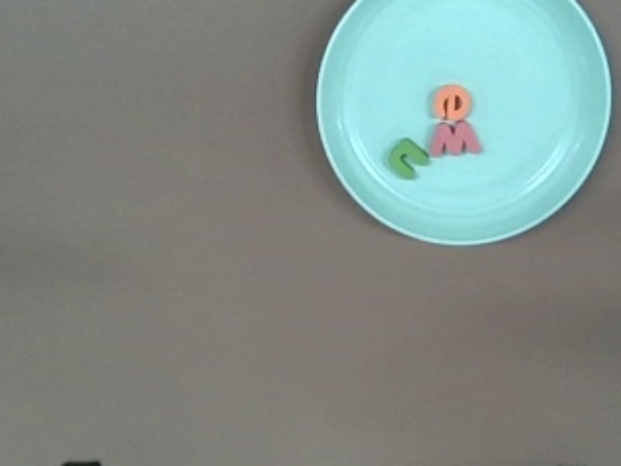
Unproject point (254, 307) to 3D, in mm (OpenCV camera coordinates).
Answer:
(-42, 57, 599)

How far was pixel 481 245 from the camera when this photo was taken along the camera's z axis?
1.845 feet

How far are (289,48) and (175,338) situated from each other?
244 millimetres

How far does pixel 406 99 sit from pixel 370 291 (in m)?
0.149

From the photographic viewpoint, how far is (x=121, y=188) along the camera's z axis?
22.96 inches

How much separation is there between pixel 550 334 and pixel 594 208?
0.343 ft

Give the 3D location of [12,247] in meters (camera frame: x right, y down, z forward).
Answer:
(-0.226, 0.011, 0.609)

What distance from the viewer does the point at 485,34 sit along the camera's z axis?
0.512 m

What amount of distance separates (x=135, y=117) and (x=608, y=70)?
13.08 inches

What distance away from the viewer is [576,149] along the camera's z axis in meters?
0.516

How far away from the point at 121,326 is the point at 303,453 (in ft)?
0.583

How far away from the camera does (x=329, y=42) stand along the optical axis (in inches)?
19.85

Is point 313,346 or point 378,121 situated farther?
point 313,346

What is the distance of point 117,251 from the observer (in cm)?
59.9

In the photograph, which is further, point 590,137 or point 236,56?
point 236,56

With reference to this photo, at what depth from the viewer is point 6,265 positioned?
24.14 inches

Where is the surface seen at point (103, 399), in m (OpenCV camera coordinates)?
(-0.165, 0.134, 0.640)

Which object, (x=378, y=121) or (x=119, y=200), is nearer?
(x=378, y=121)

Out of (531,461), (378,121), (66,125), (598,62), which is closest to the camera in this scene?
(598,62)

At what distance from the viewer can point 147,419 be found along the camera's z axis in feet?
2.104

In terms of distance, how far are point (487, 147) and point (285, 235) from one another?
0.163m

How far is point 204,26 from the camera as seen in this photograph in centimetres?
53.9

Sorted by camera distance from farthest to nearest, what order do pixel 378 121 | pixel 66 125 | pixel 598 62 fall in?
pixel 66 125 > pixel 378 121 > pixel 598 62
